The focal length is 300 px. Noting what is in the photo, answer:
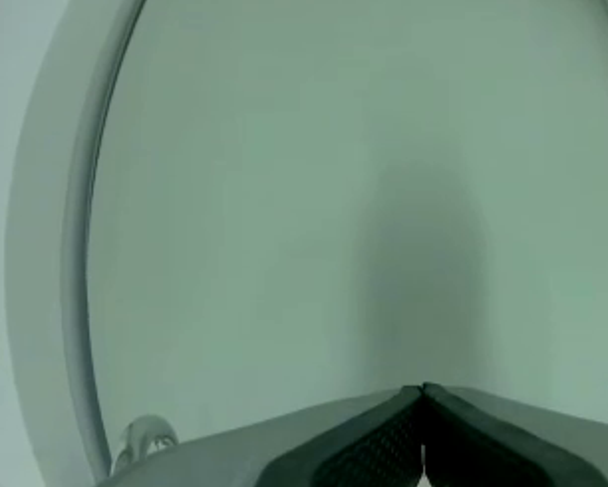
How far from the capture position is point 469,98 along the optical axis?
1.840 feet

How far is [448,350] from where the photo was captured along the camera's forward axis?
525 millimetres

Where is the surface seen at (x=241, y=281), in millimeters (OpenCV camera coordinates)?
(-106, 63, 524)

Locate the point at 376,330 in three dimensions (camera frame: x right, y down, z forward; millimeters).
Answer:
(126, 161, 525)

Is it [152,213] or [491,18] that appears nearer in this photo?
[152,213]

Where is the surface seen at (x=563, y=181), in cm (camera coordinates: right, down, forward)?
(64.4, -16.3, 56.1)

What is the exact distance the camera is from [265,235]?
529 mm

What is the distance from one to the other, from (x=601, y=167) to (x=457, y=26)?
0.590m

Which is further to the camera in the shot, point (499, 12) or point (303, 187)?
point (499, 12)

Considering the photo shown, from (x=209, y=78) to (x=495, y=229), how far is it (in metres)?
0.651

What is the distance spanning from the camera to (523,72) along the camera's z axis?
57.4 cm

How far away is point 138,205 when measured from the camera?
526 mm

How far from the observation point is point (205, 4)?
1.808ft

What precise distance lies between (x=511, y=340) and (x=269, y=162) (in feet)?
2.042

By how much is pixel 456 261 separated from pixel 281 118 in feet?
1.426

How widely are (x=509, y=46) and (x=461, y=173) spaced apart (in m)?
0.437

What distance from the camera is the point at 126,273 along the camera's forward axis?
1.701 feet

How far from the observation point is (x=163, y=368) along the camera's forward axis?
1.675 feet

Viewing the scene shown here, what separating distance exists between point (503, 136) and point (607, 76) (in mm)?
656

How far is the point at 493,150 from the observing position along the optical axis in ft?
1.825
